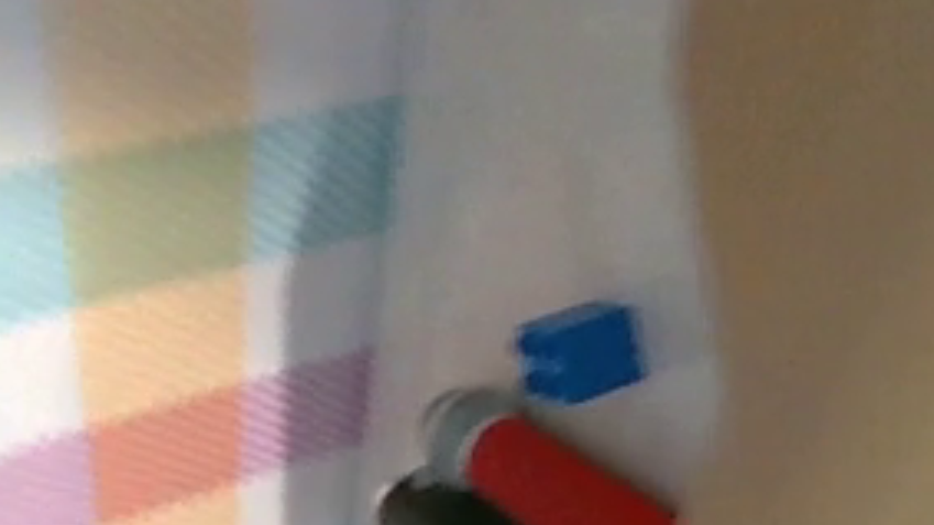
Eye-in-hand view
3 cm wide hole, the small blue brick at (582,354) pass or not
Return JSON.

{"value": false}

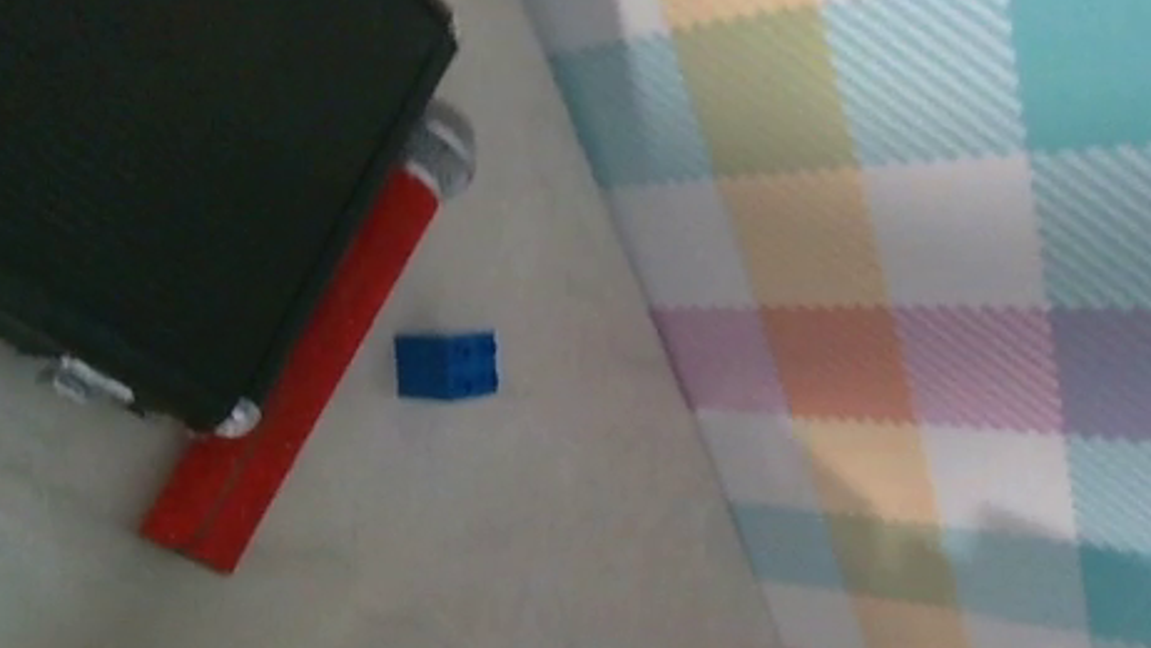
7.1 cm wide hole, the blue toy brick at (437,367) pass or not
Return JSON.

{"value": true}

